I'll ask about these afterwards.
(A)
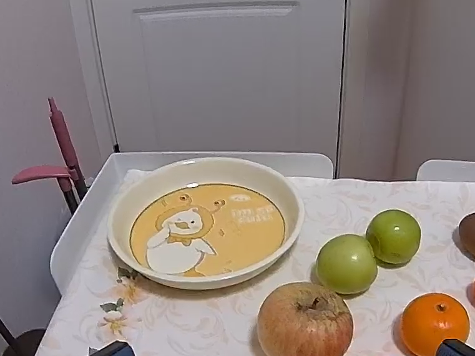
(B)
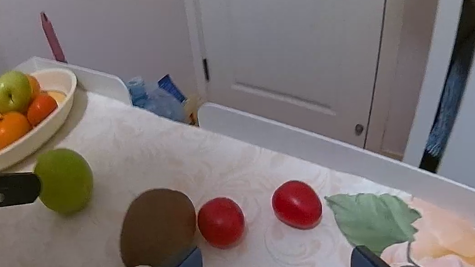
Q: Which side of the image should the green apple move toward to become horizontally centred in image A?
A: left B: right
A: A
